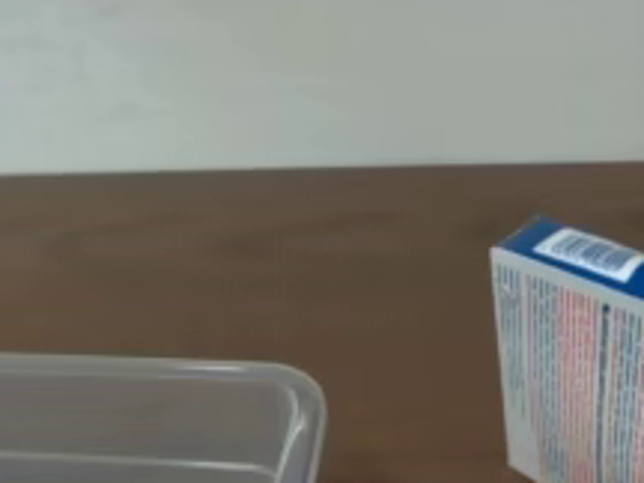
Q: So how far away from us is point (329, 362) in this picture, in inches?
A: 16.9 inches or so.
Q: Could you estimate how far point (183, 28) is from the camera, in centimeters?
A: Its depth is about 60.0 centimeters.
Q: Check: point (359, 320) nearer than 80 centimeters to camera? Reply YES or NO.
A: YES
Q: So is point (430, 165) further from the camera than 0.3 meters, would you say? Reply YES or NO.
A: YES
